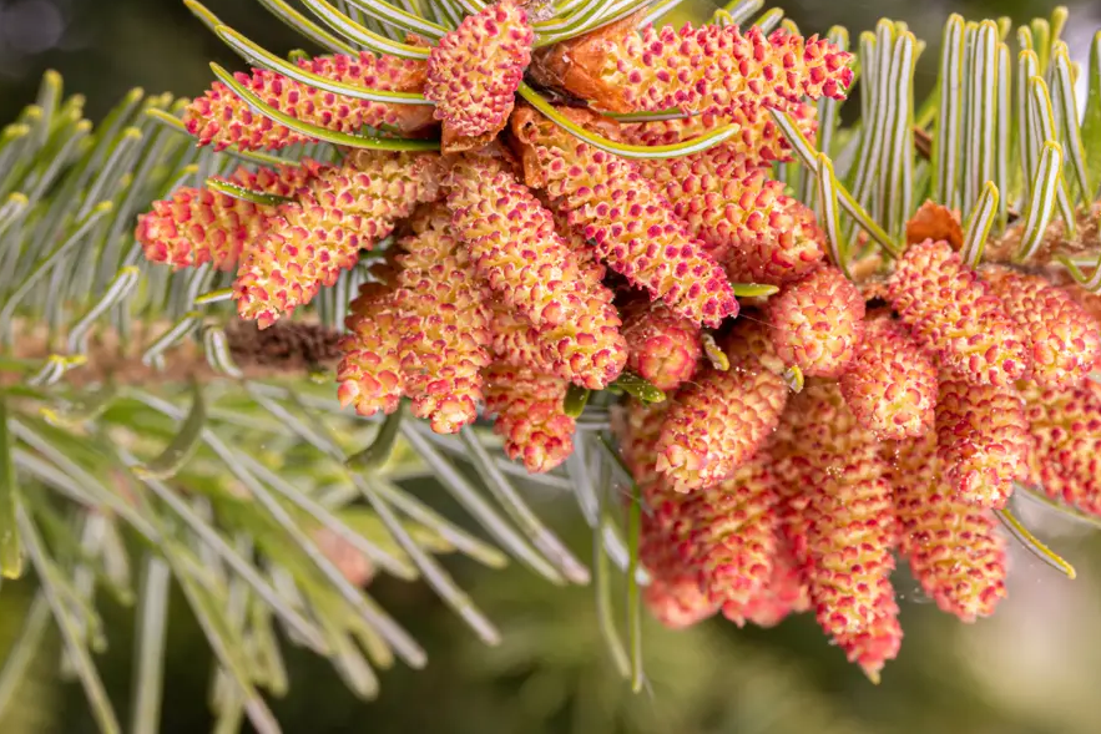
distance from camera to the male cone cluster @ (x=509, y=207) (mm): 102
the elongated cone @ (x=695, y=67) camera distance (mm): 103
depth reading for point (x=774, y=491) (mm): 118
